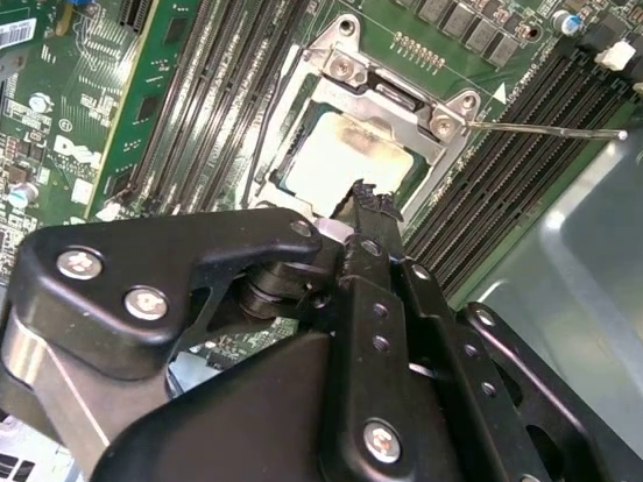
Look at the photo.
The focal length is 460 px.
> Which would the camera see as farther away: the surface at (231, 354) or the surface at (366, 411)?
The surface at (231, 354).
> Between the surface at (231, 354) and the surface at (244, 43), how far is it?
16.6 centimetres.
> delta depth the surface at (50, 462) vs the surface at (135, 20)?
8.2 centimetres.
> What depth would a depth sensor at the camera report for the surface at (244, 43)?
17.0 centimetres.
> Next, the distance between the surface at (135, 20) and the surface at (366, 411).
15.6 centimetres.
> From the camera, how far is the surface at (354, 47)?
17.0 centimetres.
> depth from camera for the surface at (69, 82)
18.0 centimetres.
